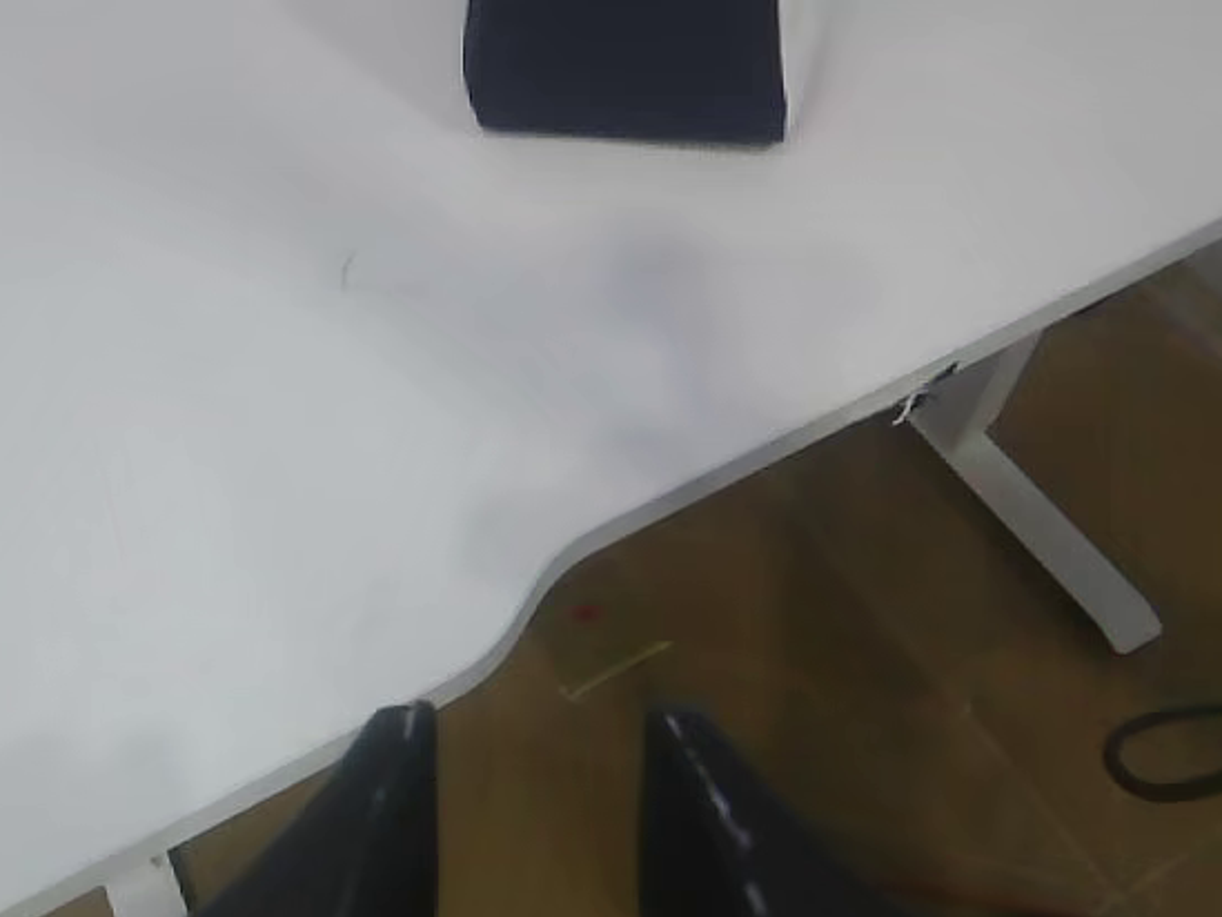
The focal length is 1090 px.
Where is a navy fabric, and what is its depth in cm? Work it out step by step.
Position in the image: (684, 72)
Endpoints: (466, 72), (780, 72)
Apparent span = 780 − 466 = 314 px
Real span ≈ 13.2 cm
Depth = focal length × real span ÷ apparent span = 1090 × 13.2 ÷ 314 = 45.8 cm
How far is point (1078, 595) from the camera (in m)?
1.143
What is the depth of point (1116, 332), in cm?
135.4
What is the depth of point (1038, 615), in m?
1.148
